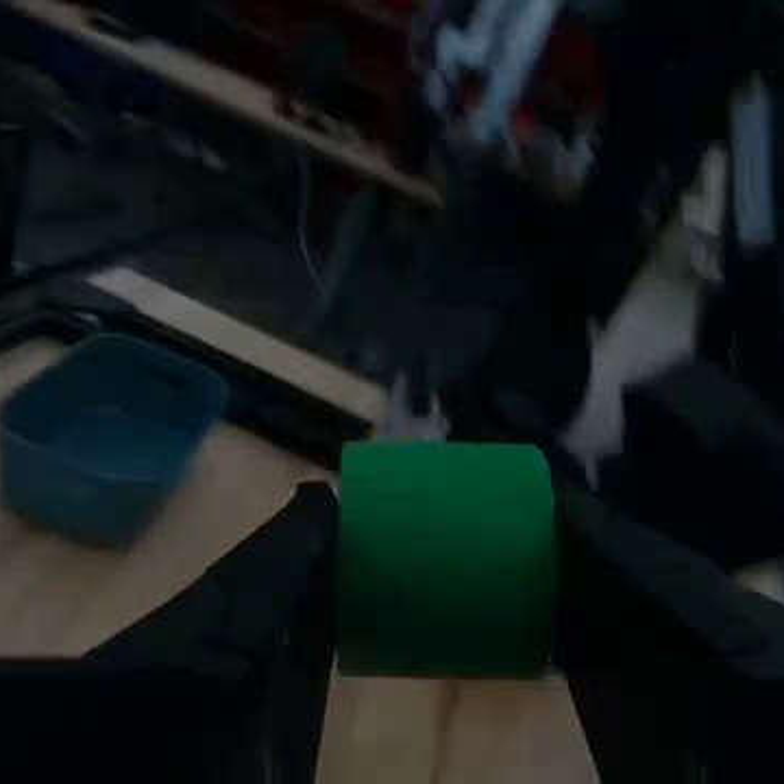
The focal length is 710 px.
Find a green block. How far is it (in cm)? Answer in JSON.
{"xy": [445, 558], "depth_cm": 9.3}
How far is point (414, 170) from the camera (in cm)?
247.8
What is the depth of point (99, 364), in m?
0.48
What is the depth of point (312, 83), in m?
2.76
